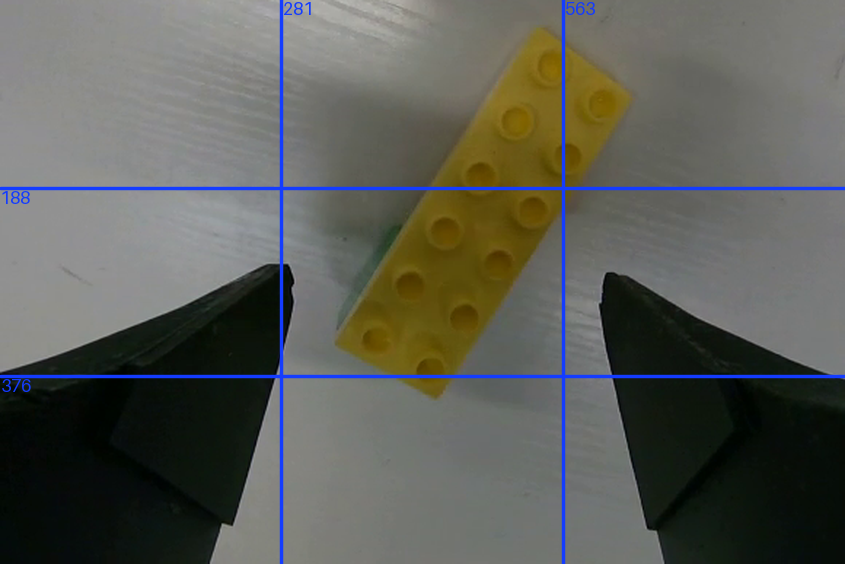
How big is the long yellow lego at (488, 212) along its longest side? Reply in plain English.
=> 9.6 centimetres end to end.
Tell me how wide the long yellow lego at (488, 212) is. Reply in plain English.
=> It's about 3.2 centimetres across.
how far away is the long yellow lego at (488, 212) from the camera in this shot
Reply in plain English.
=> It's roughly 14.7 centimetres from the lens.
